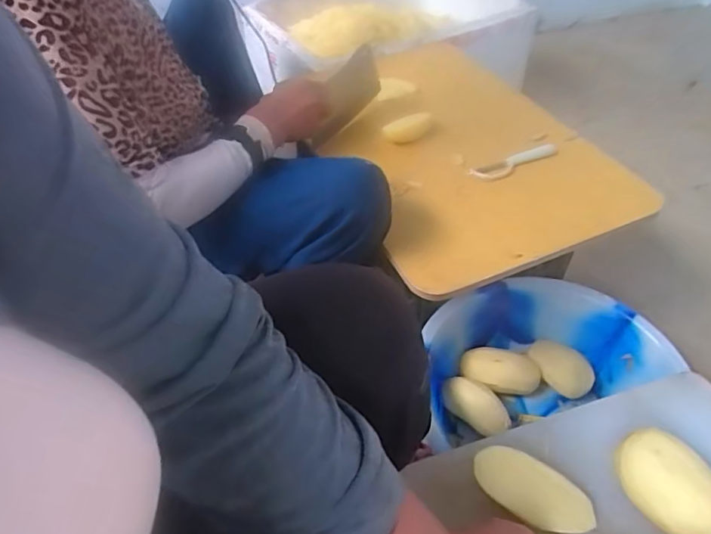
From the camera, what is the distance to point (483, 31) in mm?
1223

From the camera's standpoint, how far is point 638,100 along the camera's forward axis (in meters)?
1.481

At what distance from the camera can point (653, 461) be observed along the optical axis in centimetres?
41.2

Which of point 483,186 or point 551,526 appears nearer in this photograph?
point 551,526

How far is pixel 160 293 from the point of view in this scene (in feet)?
0.724

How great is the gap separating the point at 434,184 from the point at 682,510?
49.2cm

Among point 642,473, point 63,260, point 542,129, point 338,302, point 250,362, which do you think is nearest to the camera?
point 63,260

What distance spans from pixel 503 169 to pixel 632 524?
1.599 ft

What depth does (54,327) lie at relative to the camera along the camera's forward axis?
187 mm

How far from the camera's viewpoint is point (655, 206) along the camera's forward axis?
687 mm

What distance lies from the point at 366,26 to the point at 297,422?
1042 mm

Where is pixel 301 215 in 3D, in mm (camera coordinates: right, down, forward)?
(-63, -60, 601)

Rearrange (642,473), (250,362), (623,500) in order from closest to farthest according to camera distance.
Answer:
(250,362)
(642,473)
(623,500)

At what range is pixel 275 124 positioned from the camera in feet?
2.312

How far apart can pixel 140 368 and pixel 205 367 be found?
0.111 feet

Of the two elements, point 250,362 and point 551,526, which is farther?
point 551,526

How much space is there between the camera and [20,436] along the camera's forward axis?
0.142m

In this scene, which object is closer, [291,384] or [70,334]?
[70,334]

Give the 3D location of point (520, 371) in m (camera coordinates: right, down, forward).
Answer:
(0.257, 0.161, 0.798)

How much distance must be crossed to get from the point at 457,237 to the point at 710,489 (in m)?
0.376

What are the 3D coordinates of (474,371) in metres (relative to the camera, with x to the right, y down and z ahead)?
(0.184, 0.161, 0.792)

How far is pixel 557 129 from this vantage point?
84.6 cm

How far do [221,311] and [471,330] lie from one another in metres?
0.638
